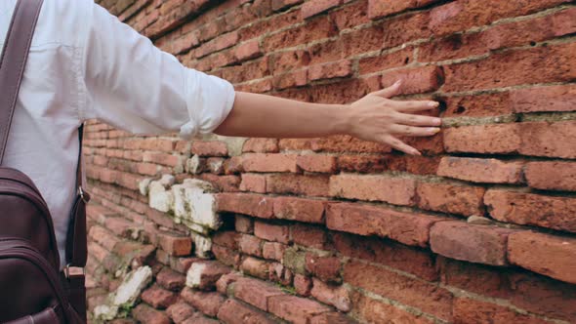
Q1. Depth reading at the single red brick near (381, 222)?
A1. Somewhere near 4.8 feet.

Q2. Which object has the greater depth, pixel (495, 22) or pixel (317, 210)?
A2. I'd go with pixel (317, 210).

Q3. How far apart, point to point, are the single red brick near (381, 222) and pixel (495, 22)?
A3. Straight line: 1.3 feet.

